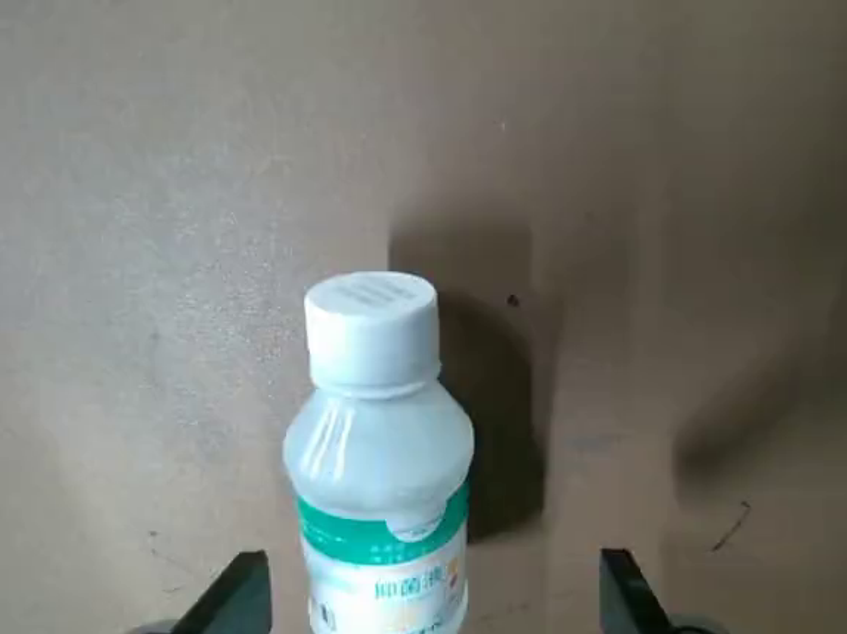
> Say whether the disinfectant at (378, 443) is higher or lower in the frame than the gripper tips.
Higher
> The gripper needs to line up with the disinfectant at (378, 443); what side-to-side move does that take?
Left by 1.2cm
